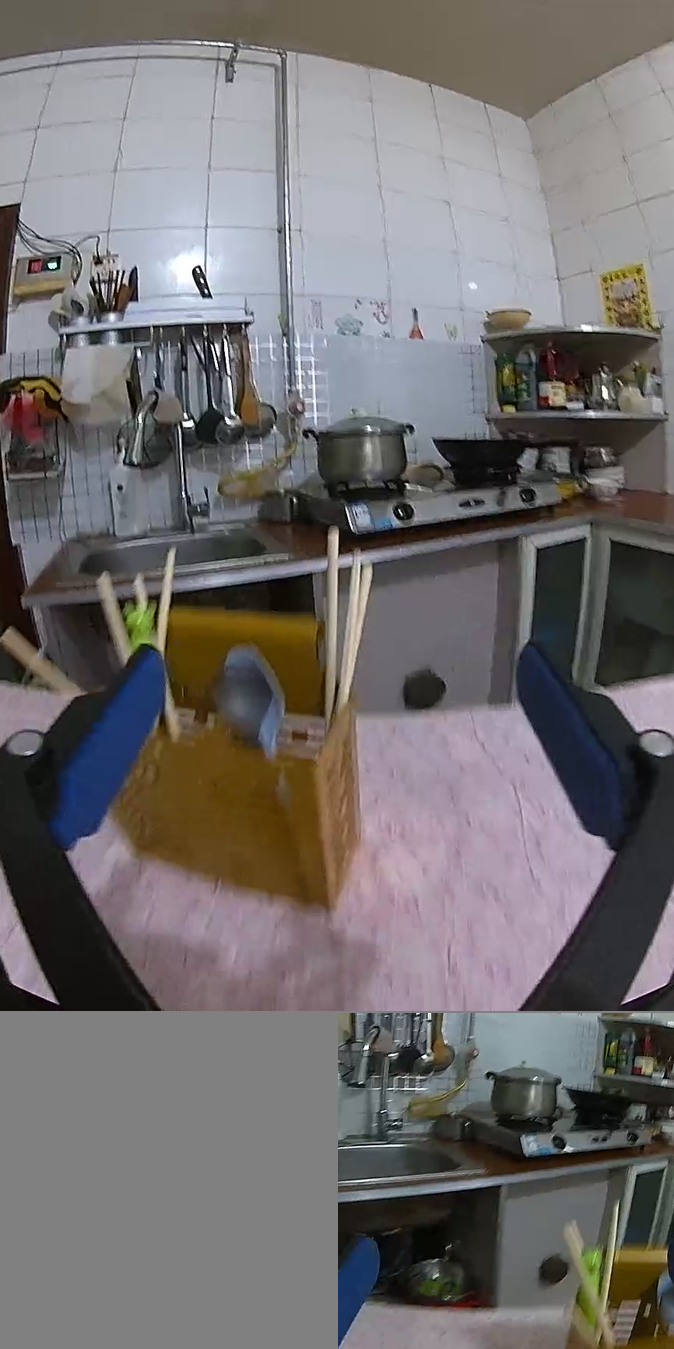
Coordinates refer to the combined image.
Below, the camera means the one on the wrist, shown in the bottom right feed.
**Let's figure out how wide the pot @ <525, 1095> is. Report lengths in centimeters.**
About 23.9 centimeters

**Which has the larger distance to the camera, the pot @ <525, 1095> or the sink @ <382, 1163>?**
The pot

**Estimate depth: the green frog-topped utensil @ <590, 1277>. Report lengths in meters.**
About 0.264 meters

